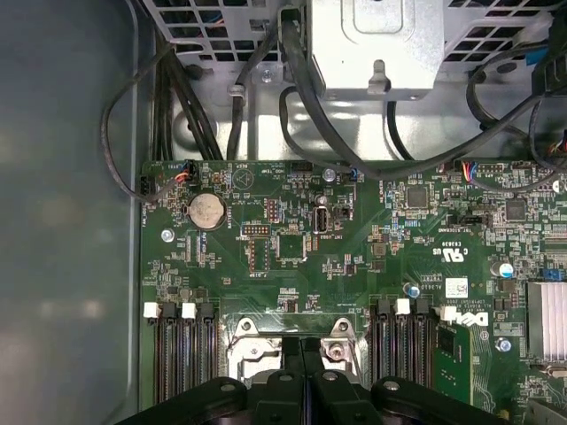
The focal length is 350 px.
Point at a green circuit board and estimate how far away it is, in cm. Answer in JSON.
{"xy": [304, 251], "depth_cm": 20.5}
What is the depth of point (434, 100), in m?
0.222
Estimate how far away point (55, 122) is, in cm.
13.2
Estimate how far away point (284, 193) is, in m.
0.206
